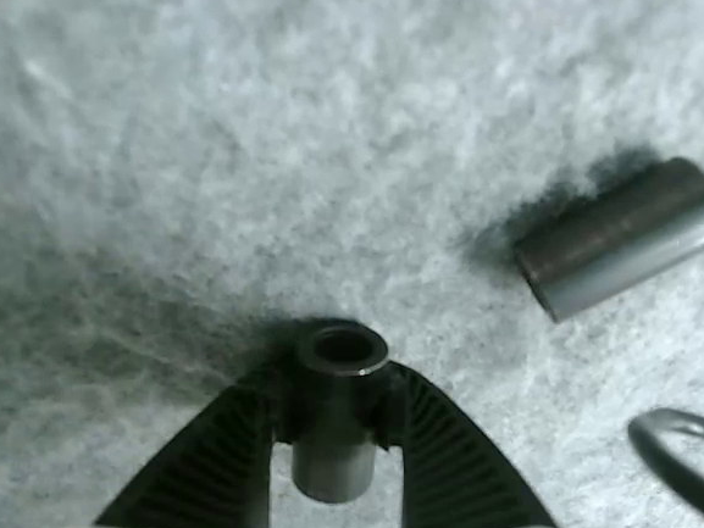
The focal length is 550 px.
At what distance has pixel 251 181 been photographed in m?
0.088

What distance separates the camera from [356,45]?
0.079 metres

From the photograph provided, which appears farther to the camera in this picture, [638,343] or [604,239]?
[638,343]

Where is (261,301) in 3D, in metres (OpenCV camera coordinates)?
(-0.017, 0.007, 0.103)

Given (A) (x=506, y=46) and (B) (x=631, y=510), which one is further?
(B) (x=631, y=510)

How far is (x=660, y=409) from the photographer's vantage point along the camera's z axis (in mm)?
153

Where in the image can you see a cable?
[642,439]

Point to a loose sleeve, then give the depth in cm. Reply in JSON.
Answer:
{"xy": [624, 237], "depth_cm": 9.3}

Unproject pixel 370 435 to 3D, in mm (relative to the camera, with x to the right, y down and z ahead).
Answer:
(4, 34, 108)

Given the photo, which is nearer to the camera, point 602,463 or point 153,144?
point 153,144

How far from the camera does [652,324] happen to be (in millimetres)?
129

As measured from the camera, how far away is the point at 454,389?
129 millimetres

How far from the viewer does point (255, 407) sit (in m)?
0.100

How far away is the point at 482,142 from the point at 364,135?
0.020 metres

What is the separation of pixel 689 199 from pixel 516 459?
0.091 metres

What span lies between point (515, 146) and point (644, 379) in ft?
0.282

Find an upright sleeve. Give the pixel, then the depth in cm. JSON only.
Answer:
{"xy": [332, 467], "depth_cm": 10.8}

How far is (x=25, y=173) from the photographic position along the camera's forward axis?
0.265ft

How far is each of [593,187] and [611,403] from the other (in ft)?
0.239

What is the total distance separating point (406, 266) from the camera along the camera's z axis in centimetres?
10.4
